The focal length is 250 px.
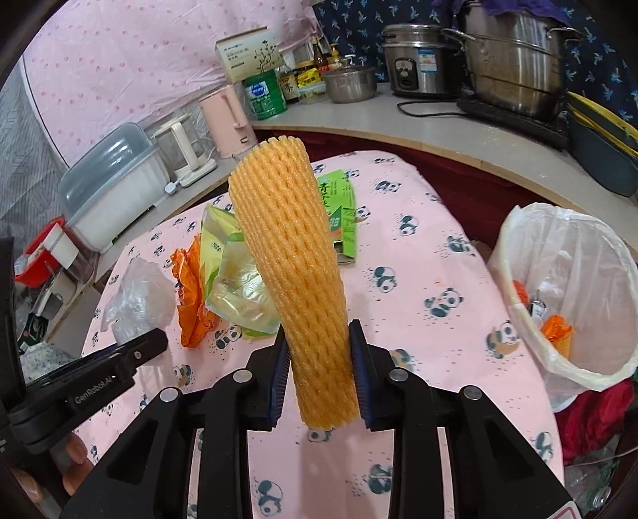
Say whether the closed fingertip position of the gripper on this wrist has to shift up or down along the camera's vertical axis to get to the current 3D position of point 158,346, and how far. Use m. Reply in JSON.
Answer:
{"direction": "down", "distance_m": 0.019}

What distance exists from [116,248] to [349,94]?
0.883 m

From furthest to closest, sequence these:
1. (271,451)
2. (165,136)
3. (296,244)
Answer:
(165,136), (271,451), (296,244)

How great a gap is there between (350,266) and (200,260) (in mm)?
158

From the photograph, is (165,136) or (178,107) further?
(178,107)

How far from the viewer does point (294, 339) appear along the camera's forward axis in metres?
0.106

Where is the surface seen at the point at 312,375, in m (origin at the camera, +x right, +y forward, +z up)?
(-0.003, 0.103, -0.048)

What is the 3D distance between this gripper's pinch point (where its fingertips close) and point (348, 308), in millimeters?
107

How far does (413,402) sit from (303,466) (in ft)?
0.478

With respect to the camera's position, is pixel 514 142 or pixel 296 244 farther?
pixel 514 142

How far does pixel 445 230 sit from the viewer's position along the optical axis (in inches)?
10.03

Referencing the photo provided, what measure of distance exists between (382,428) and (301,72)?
3.824 ft

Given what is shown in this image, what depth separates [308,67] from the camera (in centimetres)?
81.9

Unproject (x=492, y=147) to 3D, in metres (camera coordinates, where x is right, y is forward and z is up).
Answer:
(0.304, 0.319, 0.213)

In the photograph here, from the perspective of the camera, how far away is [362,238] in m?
0.289

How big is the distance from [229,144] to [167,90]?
0.382 metres

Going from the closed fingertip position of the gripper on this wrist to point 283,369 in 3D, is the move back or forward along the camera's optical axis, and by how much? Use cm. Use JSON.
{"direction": "back", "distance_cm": 3.6}

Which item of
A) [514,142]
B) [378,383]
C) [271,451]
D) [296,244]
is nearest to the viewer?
[378,383]

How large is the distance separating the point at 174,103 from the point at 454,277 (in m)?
1.039

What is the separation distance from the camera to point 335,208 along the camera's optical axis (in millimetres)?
310

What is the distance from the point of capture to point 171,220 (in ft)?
1.638

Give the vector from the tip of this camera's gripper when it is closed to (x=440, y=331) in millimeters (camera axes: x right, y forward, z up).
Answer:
(101, 59, -17)

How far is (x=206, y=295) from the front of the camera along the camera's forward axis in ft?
0.690

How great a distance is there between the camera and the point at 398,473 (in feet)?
0.136

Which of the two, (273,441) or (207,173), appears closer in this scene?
(273,441)

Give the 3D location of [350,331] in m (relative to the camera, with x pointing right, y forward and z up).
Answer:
(0.014, 0.110, -0.029)

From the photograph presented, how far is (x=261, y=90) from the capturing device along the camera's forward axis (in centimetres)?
68.9
